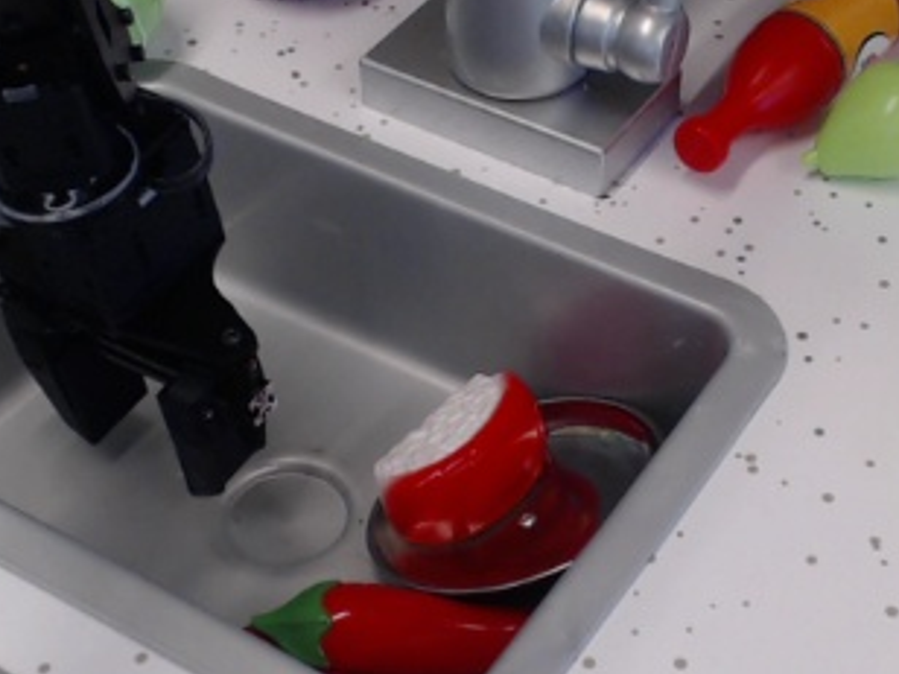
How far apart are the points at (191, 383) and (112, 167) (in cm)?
6.5
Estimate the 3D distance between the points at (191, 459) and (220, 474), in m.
0.009
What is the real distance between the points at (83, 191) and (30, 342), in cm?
7.9
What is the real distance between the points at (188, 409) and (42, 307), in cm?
6.5
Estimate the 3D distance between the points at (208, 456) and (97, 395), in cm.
6.3
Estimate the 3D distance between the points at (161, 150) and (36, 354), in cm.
8.6
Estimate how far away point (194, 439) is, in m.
0.506
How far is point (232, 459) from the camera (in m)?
0.533
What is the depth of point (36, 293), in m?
0.522
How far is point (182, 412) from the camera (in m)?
0.498
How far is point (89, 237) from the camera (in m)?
0.470
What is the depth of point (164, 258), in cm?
49.9
